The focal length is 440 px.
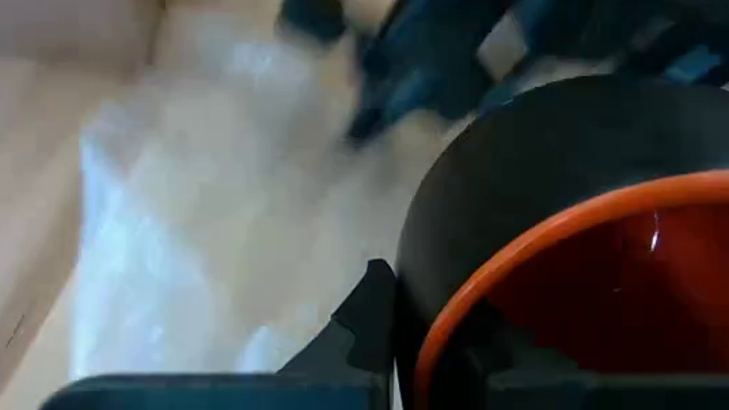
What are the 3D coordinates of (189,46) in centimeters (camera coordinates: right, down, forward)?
(-13.4, -12.1, 33.6)

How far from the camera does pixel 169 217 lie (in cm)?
28.5

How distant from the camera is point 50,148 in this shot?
281 millimetres

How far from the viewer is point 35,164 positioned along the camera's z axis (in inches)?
10.83

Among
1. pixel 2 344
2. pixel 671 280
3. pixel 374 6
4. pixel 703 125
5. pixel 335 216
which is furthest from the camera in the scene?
pixel 374 6

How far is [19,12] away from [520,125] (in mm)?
350

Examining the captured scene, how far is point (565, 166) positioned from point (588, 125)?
0.038 feet

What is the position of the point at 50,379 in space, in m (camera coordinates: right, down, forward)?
(-0.170, 0.095, 0.236)

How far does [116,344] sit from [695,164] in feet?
0.922

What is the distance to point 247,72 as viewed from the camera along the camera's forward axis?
0.342m

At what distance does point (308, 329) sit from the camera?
0.924ft

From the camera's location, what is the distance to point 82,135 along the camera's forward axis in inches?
11.40

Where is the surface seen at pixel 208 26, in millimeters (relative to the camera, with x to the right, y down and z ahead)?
(-124, -142, 348)

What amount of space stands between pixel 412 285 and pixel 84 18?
0.315 meters

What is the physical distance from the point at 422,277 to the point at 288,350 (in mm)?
215

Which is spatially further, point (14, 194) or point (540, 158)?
point (14, 194)

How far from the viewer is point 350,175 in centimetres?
33.2

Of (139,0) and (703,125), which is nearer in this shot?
(703,125)

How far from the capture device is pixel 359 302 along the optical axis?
0.267 ft

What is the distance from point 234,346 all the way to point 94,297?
0.283ft

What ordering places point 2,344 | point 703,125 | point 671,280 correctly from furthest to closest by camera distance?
point 2,344 → point 671,280 → point 703,125

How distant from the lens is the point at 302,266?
296mm

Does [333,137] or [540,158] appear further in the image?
[333,137]
